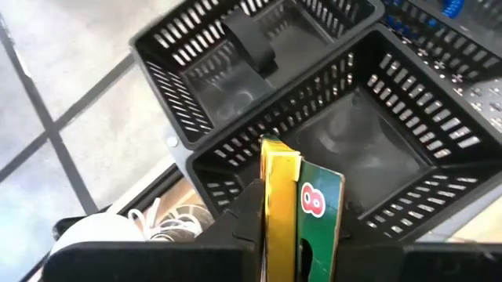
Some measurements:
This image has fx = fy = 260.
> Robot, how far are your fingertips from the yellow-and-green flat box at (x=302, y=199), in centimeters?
3.6
